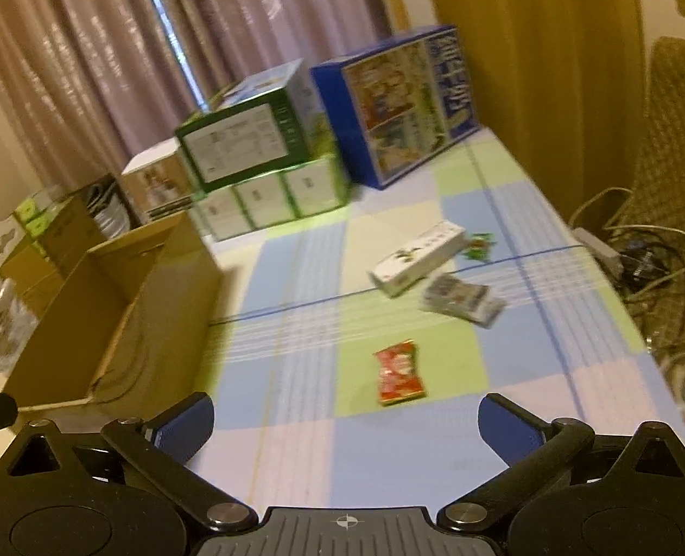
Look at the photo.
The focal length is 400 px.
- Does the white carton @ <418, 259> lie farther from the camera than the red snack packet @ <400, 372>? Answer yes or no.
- yes
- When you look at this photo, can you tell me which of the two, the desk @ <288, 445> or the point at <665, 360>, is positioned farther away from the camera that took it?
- The point at <665, 360>, it's more distant.
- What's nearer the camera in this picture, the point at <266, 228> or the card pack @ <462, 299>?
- That would be the card pack @ <462, 299>.
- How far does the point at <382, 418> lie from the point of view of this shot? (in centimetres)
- Around 36.1 centimetres.
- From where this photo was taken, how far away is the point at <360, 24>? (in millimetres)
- 1360 millimetres.
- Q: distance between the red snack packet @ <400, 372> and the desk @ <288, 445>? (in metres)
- I'd say 0.129 metres.
